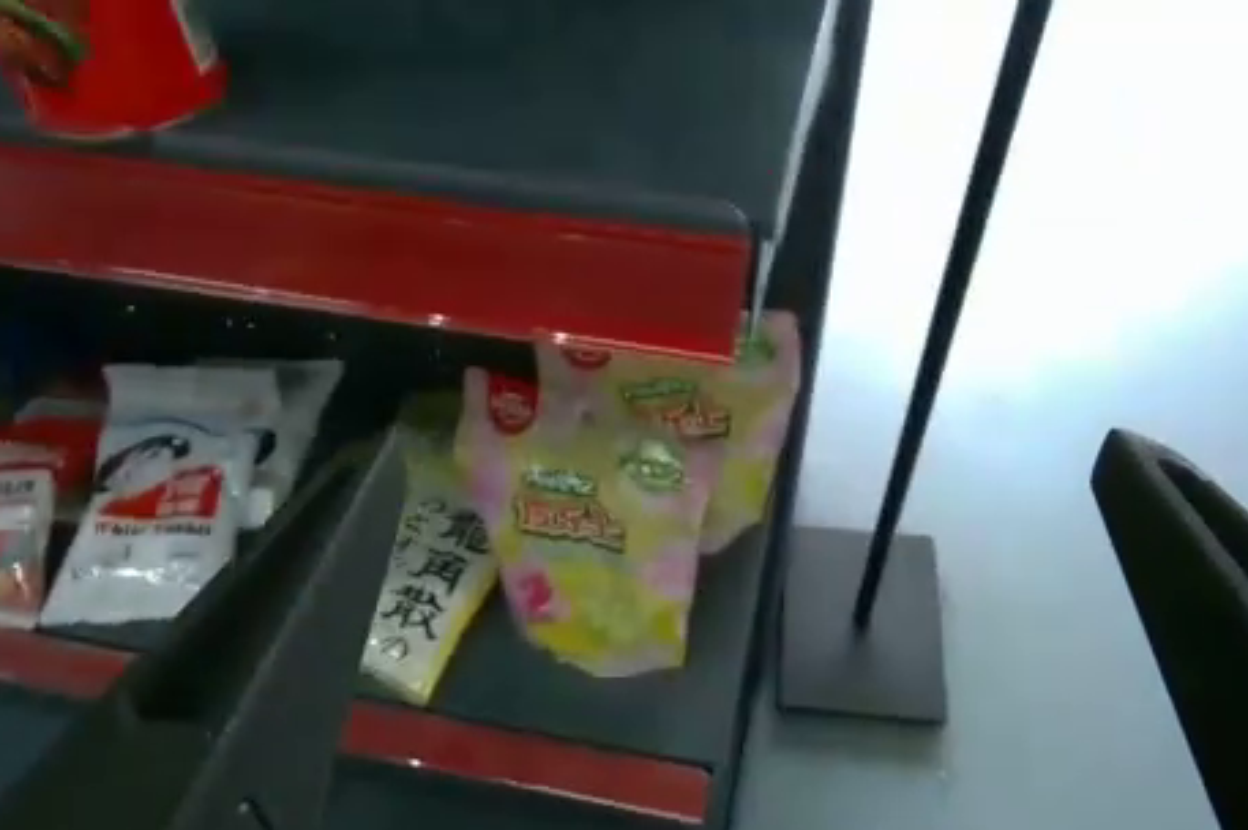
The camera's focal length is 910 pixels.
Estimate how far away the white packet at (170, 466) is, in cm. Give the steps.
Physical size ≈ 20.7 cm
Edge pixels: (132, 618), (196, 369)
Size in pixels = √((196 - 132)² + (618 - 369)²) = 257 px
Distance = focal length × physical size / size in pixels = 910 × 20.7 / 257 = 73.3 cm
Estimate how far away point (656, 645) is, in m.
0.614
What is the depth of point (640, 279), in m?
0.276
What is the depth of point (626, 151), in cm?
29.3
